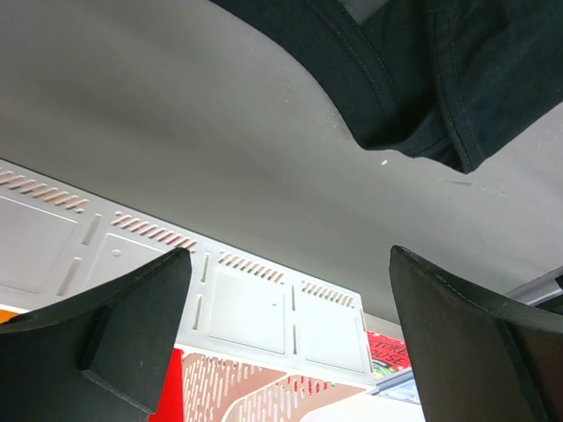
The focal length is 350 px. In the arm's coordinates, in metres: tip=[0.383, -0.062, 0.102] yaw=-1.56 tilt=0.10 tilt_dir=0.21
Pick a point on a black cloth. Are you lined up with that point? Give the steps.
Black cloth: pixel (441, 81)
Spot straight below the gripper: (291, 145)
Error right in the image ≈ 0.066 m
Error up in the image ≈ 0.053 m
Image right, in the arm's axes = (cos(yaw), sin(yaw)) = (cos(-1.56), sin(-1.56)) = (0.011, -1.000)
Image up, in the arm's axes = (-sin(yaw), cos(yaw)) = (1.000, 0.011)
Move = error right × image right + error up × image up = 0.066 × (0.011, -1.000) + 0.053 × (1.000, 0.011) = (0.054, -0.065) m
Target = tip + move = (0.383, -0.062) + (0.054, -0.065) = (0.437, -0.127) m
Distance to move = √(0.054² + (-0.065)²) = 0.085 m
Lined up (within 0.02 m)? 0.085 ≥ 0.02, so no
